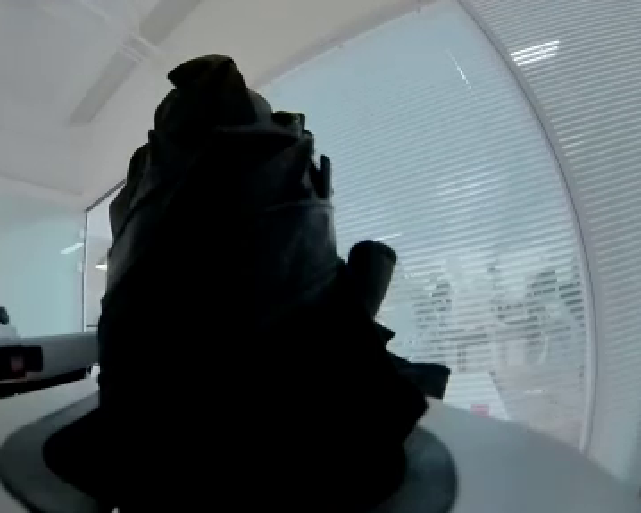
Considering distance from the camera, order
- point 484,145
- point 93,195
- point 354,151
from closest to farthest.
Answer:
point 484,145, point 354,151, point 93,195

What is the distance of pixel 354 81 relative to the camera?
103.6 cm

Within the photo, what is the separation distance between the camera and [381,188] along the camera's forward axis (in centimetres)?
98.0

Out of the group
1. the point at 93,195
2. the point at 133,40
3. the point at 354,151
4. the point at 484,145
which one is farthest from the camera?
the point at 93,195

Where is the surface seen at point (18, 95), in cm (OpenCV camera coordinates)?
(-251.1, -144.0, 115.0)

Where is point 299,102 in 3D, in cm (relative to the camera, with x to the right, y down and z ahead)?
(-6.9, -69.5, 112.8)

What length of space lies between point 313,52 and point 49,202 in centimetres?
241.3

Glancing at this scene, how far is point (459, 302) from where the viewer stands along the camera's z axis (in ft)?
2.817

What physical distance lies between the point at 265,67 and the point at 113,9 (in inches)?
51.73

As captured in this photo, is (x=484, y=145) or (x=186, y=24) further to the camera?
(x=186, y=24)

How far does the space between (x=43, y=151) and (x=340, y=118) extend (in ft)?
8.697

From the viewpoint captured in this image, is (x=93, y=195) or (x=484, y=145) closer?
(x=484, y=145)

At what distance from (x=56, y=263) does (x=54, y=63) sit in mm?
1739

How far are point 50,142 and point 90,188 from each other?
666mm

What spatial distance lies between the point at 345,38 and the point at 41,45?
223.1cm

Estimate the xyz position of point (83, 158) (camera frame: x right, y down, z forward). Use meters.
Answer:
(-2.273, -0.983, 1.867)

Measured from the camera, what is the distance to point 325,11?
109.2 cm

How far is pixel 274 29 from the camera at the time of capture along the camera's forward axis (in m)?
1.205

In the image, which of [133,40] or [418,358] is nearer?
[418,358]

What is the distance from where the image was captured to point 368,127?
1.007 meters

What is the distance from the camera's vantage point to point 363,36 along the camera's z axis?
1.025 m

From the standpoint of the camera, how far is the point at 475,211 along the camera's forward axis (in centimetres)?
85.8

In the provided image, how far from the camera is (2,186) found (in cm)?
117.3
